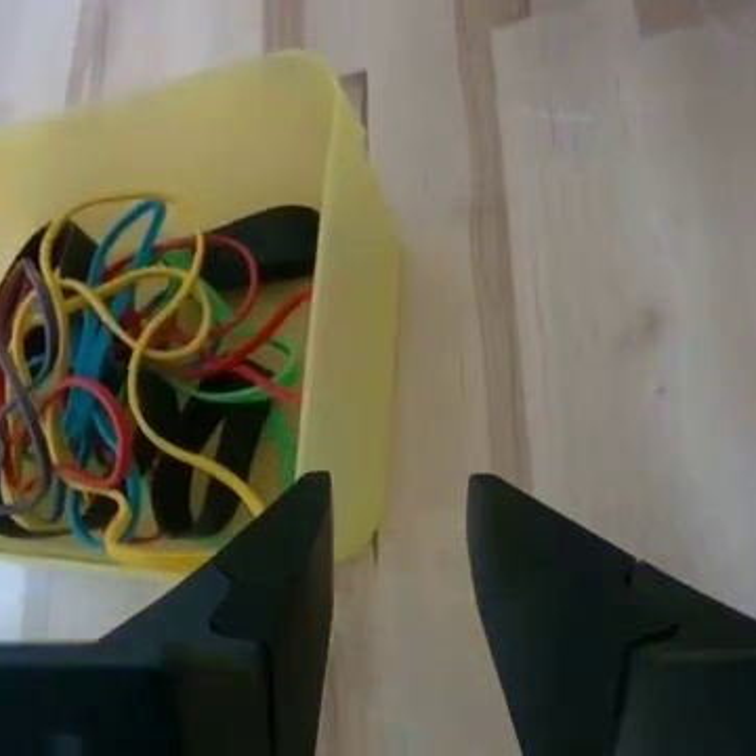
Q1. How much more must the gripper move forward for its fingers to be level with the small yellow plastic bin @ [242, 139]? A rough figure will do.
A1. Close to 11 centimeters.

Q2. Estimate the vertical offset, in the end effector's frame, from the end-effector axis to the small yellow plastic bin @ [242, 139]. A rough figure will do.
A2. It's 5 centimeters up.

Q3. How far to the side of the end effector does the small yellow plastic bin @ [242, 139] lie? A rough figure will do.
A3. Close to 4 centimeters left.

